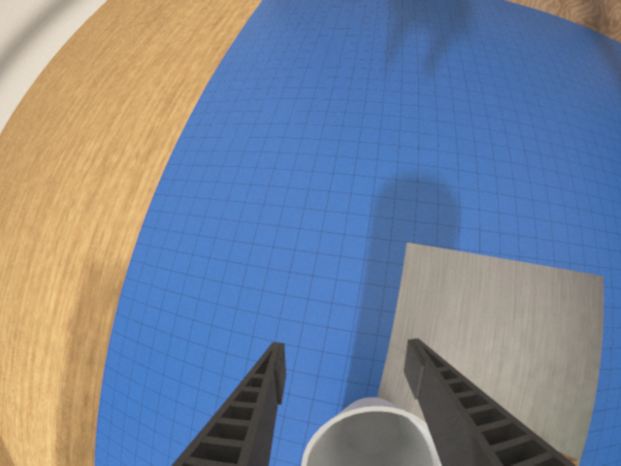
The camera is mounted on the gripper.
how far in front of the tool tip is the cup @ (372, 438), along the approach
Give it in centimeters.
9.6 centimeters
Estimate how far the spot at pixel (351, 358) sits to the left or right of the gripper tips. Give it in centimeters.
Right: 2.0 centimeters
lateral delta fingertips to the spot at pixel (211, 283)
Give it in centimeters.
Left: 12.8 centimeters
